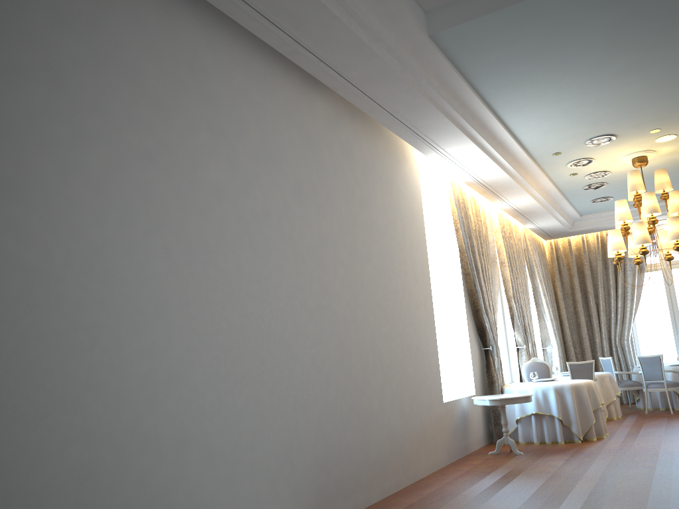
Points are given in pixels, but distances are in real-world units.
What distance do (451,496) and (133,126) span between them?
4.47 m

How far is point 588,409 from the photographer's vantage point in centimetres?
861

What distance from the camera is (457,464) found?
7.50m

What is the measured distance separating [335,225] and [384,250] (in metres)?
1.11

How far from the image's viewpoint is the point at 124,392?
3.43m

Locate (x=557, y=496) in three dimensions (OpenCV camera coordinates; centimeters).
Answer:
(202, 224, 546)

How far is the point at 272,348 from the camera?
471 cm

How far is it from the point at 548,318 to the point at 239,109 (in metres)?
10.4

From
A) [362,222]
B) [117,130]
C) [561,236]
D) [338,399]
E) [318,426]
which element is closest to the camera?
[117,130]

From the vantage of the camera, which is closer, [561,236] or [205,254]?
[205,254]

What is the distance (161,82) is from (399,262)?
12.8ft

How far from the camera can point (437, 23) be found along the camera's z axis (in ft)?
18.0

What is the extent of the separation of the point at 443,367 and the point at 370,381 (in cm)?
342

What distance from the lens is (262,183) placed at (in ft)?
16.3

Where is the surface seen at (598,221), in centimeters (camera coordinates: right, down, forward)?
(596, -76, 1355)

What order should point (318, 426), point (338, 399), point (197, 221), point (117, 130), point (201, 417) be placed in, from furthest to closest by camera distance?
1. point (338, 399)
2. point (318, 426)
3. point (197, 221)
4. point (201, 417)
5. point (117, 130)

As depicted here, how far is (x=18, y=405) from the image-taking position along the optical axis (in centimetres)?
288

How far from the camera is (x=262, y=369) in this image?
4.57 meters

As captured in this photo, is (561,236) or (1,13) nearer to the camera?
(1,13)

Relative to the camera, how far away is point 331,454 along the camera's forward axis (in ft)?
17.1

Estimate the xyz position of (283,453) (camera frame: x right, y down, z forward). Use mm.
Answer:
(-441, 1567, 4624)

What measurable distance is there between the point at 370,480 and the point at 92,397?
3326 mm
